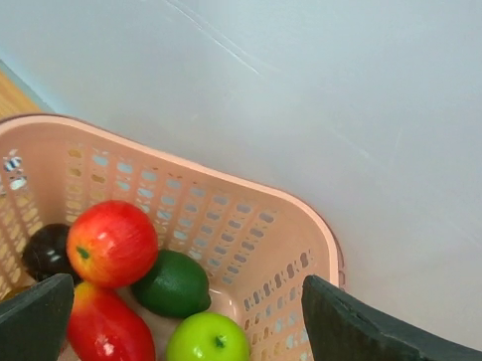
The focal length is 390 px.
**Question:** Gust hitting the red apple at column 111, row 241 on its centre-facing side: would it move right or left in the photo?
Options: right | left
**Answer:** left

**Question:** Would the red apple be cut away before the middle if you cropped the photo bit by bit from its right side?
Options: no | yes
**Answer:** no

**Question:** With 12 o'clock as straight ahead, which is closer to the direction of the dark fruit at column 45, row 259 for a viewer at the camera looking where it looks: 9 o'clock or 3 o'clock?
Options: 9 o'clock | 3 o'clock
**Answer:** 9 o'clock

